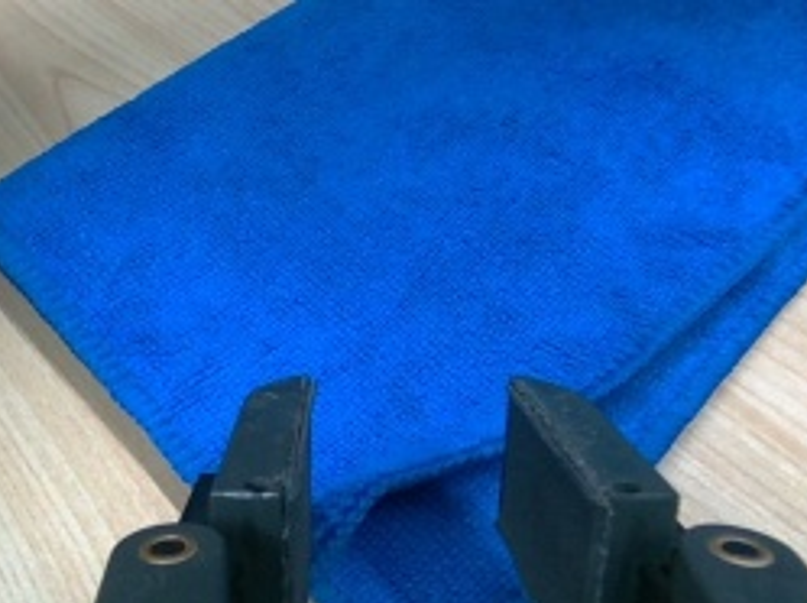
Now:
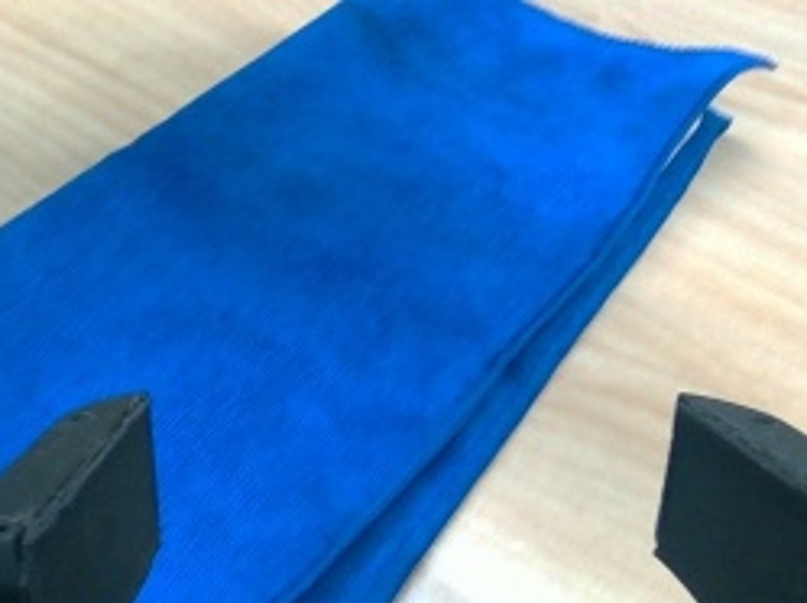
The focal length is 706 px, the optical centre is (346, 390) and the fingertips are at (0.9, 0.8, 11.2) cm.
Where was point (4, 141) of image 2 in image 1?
out of view
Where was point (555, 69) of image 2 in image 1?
out of view
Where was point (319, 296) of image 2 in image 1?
[609, 108]
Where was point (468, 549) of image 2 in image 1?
[775, 373]
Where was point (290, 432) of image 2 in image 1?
[583, 241]
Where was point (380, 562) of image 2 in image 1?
[684, 375]
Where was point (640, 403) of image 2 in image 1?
out of view
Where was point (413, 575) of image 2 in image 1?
[716, 391]
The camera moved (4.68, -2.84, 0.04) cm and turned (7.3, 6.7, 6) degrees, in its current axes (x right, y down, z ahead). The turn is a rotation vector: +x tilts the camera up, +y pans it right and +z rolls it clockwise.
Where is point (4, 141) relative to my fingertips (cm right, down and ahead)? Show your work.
Same point in image 1: out of view, so can't triangulate
Depth by eye ≈ 24.6 cm
Right of the camera = (x - centre x) · depth / focal length = (4 - 346) · 24.6 / 706 = -11.9 cm
Down from the camera = (y - centre y) · depth / focal length = (141 - 390) · 24.6 / 706 = -8.7 cm
From the fingertips = (right, down, depth) - fingertips = (-11.9, -8.7, 24.6) - (0.9, 0.8, 11.2) = (-12.8, -9.5, 13.4) cm
If I closed now, would that point be between the fingertips? no
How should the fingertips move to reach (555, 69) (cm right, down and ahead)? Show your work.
Same point in image 1: out of view, so can't triangulate
Depth by eye ≈ 25.2 cm
Right of the camera = (x - centre x) · depth / focal length = (555 - 346) · 25.2 / 706 = 7.5 cm
Down from the camera = (y - centre y) · depth / focal length = (69 - 390) · 25.2 / 706 = -11.5 cm
From the fingertips = (right, down, depth) - fingertips = (7.5, -11.5, 25.2) - (0.9, 0.8, 11.2) = (6.6, -12.3, 14.0) cm
If I closed now, would that point be between the fingertips? no
